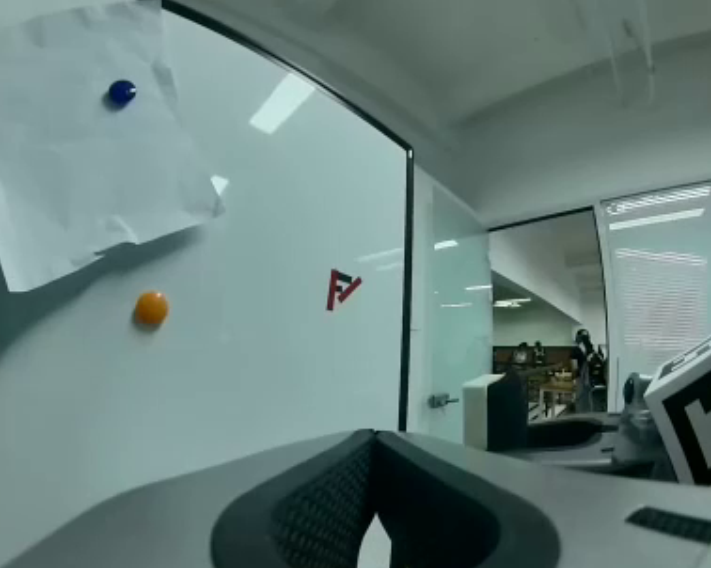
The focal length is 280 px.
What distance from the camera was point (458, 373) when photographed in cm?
182.4

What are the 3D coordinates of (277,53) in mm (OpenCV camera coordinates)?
(-121, -347, 357)

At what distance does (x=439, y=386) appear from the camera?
1.662m

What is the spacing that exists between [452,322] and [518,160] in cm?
157.5

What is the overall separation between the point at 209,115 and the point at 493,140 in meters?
2.756

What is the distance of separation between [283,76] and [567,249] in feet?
8.427

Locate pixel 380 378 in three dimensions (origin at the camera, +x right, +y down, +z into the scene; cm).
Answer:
(3.9, 14.8, 42.6)

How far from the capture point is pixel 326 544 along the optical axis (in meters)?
0.068

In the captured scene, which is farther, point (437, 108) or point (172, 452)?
point (437, 108)

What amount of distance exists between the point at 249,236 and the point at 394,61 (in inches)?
97.07

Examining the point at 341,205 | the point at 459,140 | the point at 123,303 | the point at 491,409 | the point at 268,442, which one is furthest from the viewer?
the point at 459,140

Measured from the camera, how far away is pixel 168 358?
0.244m

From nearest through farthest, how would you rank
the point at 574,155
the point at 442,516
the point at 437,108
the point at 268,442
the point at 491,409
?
the point at 442,516 → the point at 491,409 → the point at 268,442 → the point at 574,155 → the point at 437,108

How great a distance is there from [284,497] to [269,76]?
466mm

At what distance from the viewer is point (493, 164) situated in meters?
2.332

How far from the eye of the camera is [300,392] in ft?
1.094

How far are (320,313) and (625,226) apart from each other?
2.324 meters

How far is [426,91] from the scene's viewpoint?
7.352 ft

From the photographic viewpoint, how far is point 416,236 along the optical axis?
1.715 m

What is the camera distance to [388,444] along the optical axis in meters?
0.092

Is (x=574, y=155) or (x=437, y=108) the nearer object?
(x=574, y=155)

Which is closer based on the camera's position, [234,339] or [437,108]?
[234,339]

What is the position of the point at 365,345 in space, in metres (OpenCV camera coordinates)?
(0.015, 0.091, 0.414)
